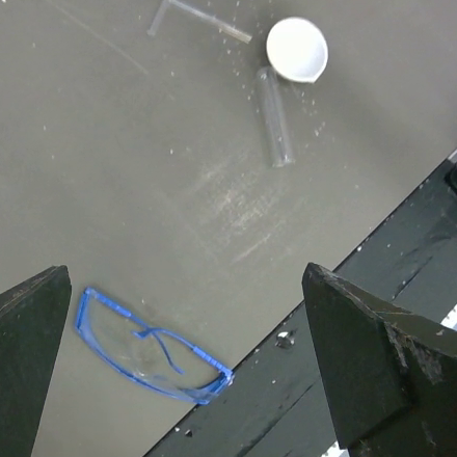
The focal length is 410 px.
Input: If the gripper is at the image centre, which way, right or left, must it move in the image to reach the blue-framed goggles near (151, 348)?
Output: Left.
Input: Which side edge, right or left, would the blue-framed goggles near (151, 348) leave the frame through if it took the shortest horizontal path out?
Output: Left.
